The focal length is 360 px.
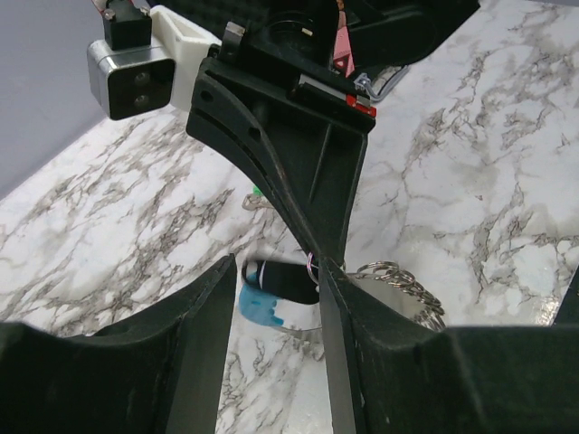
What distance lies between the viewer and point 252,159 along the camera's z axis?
199 mm

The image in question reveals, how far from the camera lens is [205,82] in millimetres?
180

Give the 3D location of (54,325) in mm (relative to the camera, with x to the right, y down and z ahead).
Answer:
(-280, 124, 414)

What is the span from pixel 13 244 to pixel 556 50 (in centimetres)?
82.7

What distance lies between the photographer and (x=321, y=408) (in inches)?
12.39

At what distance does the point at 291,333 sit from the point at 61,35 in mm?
564

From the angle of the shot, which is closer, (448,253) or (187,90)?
(187,90)

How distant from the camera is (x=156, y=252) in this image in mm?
444

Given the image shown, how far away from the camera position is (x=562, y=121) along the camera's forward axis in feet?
1.421

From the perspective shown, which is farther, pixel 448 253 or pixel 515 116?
pixel 515 116

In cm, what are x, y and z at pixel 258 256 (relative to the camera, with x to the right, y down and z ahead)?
(-3.9, 4.1, 41.2)

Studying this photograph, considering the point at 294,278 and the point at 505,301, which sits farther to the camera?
the point at 505,301

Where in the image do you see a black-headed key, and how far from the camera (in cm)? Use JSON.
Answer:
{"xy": [288, 281], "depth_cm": 17.6}

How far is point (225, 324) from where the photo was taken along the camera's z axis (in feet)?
0.391

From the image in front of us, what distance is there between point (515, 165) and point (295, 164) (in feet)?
1.122

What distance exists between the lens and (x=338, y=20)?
227 millimetres

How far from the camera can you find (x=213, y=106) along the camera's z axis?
0.189m

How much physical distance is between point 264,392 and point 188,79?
0.276 m
